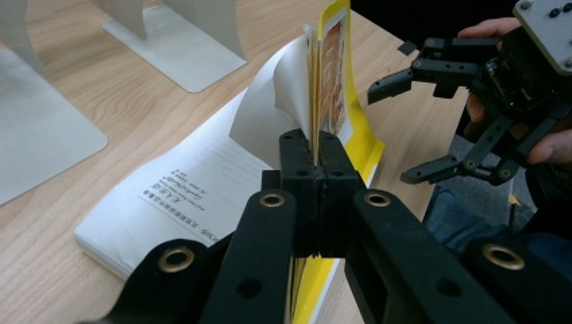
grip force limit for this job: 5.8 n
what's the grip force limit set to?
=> 5.8 n
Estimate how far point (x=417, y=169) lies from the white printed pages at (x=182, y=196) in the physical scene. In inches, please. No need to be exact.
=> 7
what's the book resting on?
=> the book is on a light wood-grain table.
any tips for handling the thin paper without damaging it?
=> hold it gently and turn it slowly so it doesn't crease or tear.
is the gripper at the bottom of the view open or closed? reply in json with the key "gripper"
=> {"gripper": "closed"}
